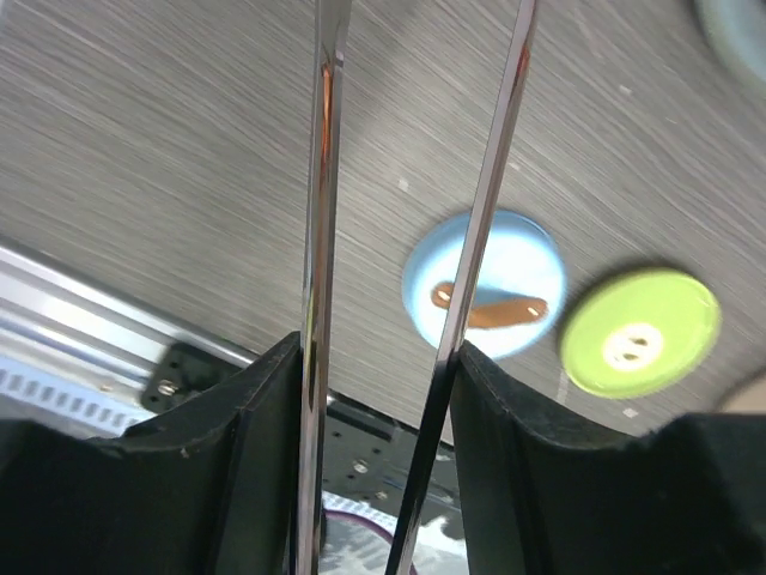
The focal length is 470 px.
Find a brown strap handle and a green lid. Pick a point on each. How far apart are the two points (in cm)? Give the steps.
Brown strap handle: at (520, 310), depth: about 31.0 cm
Green lid: at (644, 328), depth: about 34.8 cm
Difference across the image: about 10.6 cm
Depth difference = 34.8 - 31.0 = 3.8 cm
Straight-line distance = sqrt(difference across the image^2 + depth difference^2) = sqrt(10.6^2 + 3.8^2) = 11.3 cm
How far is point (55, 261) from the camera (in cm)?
30.3
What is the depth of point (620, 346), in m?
0.355
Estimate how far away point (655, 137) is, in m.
0.284
